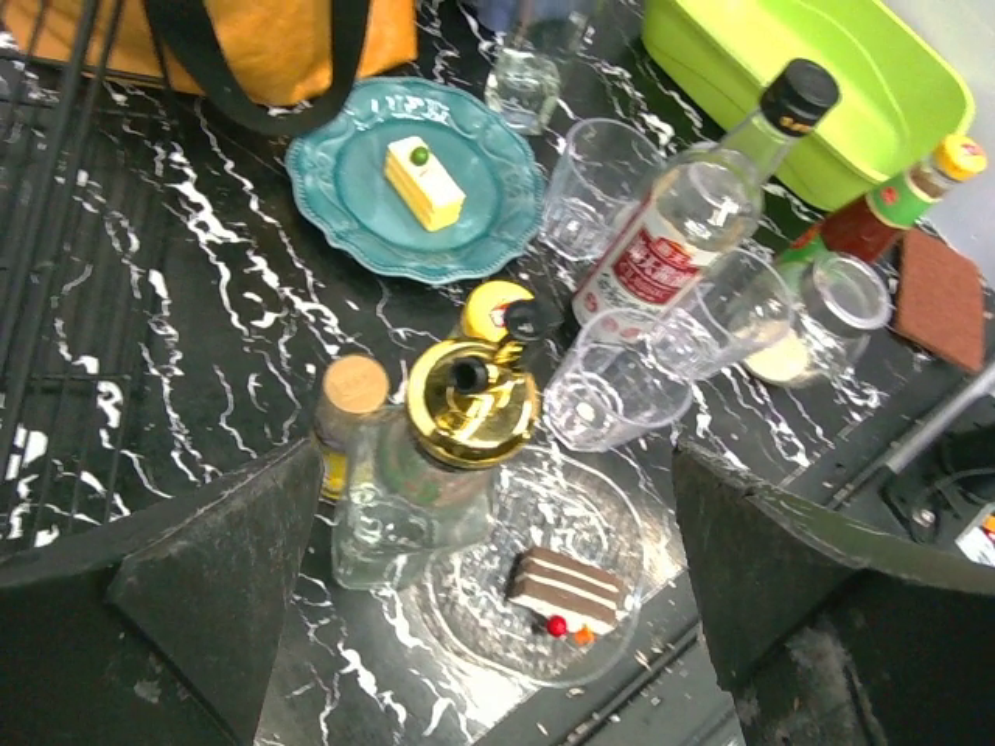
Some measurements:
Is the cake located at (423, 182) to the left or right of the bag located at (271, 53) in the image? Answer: right
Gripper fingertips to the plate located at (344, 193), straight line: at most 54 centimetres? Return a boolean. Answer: true
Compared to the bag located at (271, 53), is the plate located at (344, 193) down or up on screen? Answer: down
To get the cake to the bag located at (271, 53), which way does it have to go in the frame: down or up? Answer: up
